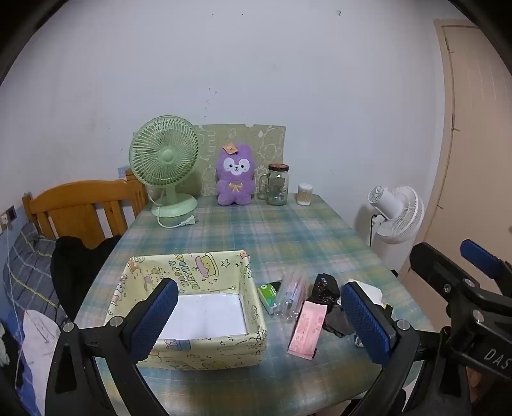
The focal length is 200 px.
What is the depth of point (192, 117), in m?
0.619
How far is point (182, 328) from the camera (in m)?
0.267
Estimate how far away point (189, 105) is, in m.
0.593
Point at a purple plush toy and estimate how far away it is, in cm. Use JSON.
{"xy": [235, 169], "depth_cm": 66.0}
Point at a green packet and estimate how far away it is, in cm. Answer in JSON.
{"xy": [267, 292], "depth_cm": 33.0}
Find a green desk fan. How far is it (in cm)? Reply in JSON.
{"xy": [164, 149], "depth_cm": 46.9}
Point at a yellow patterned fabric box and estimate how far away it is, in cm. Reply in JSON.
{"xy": [217, 272], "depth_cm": 31.5}
